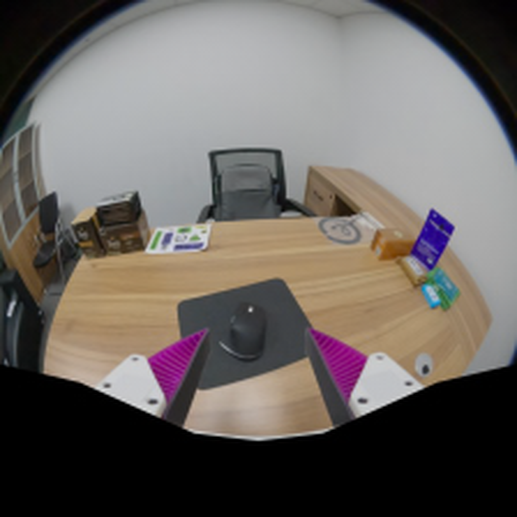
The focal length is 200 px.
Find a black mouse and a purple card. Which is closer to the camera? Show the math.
Black mouse: pixel (248, 324), depth ≈ 34.8 cm
Purple card: pixel (428, 248), depth ≈ 52.0 cm
Depths: 34.8 < 52.0
Answer: black mouse
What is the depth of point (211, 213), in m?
1.019
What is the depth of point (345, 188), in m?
1.026
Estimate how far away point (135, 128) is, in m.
1.152
